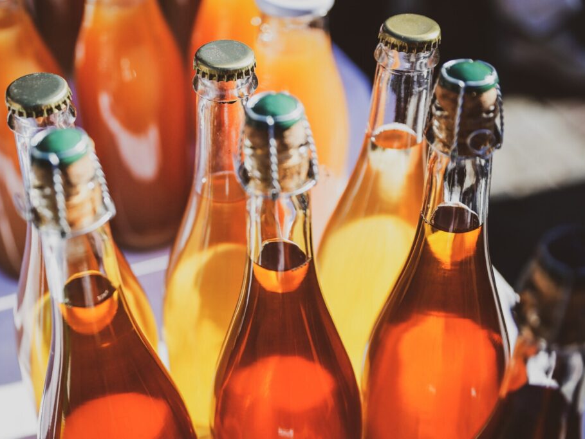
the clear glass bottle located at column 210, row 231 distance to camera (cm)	58.3
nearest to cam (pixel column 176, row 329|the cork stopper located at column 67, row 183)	cork stopper located at column 67, row 183
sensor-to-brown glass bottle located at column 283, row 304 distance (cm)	50.1
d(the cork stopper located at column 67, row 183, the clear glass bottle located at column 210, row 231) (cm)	18.3
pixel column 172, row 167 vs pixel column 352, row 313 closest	pixel column 352, row 313
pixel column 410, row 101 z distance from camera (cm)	54.4
